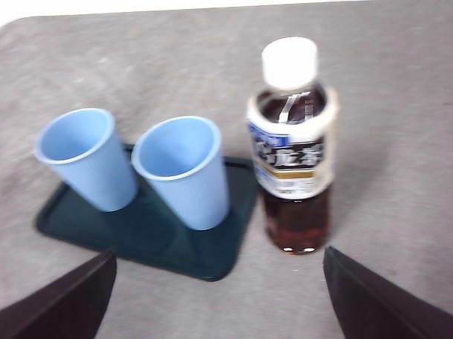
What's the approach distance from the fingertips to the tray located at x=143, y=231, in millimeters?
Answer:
For the fingertips to be even with the tray located at x=143, y=231, the arm must advance 238 mm.
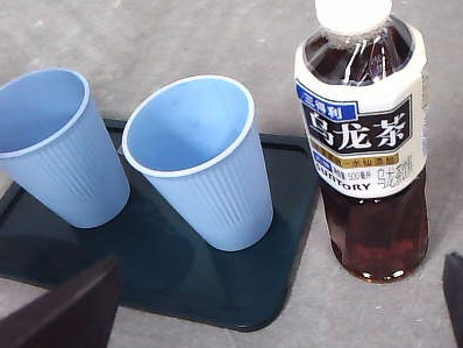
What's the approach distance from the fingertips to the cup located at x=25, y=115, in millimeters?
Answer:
For the fingertips to be even with the cup located at x=25, y=115, the arm must advance 268 mm.
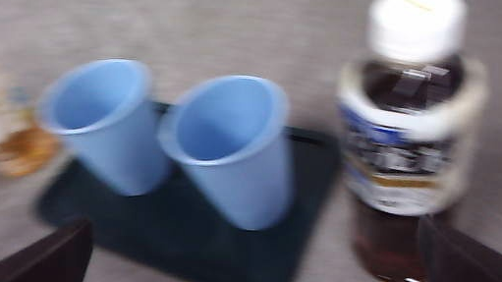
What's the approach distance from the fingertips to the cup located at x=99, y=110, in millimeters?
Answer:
For the fingertips to be even with the cup located at x=99, y=110, the arm must advance 272 mm.
